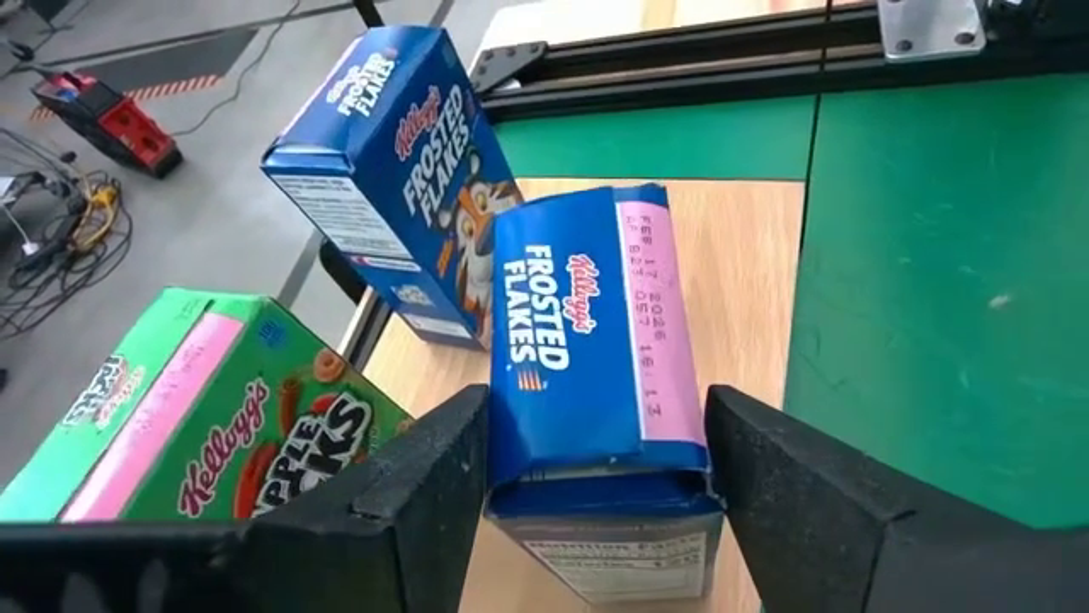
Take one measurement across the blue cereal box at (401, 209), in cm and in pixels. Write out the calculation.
Real size ≈ 7.7 cm
Endpoints: (349, 258), (490, 127)
Size in the image = √((490 - 349)² + (258 - 127)²) = 192 px
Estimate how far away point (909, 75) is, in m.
0.330
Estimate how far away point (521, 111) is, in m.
0.416
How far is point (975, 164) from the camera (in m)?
0.293
